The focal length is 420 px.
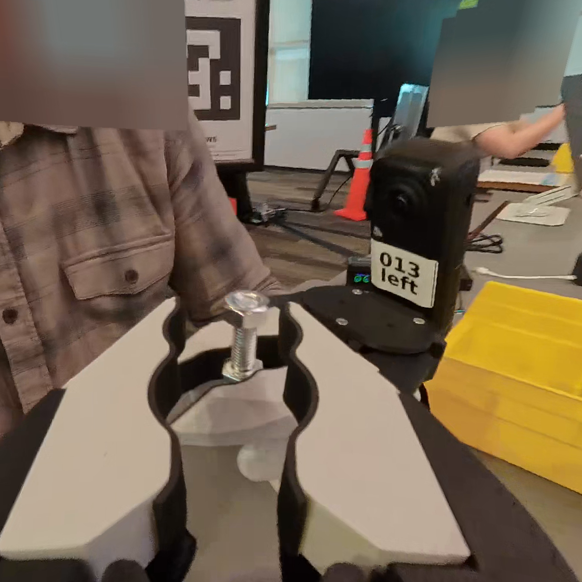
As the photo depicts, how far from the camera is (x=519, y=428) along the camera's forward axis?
0.408 m

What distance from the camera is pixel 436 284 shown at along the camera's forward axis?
22.6 cm

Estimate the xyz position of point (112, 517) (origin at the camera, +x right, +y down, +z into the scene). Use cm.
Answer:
(-2.8, 3.6, 5.9)

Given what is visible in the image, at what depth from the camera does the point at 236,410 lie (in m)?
0.150

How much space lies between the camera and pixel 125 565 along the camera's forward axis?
0.052 m

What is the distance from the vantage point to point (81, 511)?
5.9cm

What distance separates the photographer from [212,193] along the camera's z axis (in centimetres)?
47.6

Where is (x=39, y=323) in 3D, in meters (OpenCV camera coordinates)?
(-0.207, 0.027, 0.321)

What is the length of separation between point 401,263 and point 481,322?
41.6cm

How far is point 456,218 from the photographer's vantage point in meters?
0.207

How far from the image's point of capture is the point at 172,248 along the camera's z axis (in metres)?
0.445

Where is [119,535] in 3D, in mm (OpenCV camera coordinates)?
(-26, 38, 57)

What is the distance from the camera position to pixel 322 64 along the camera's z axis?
4.026 metres
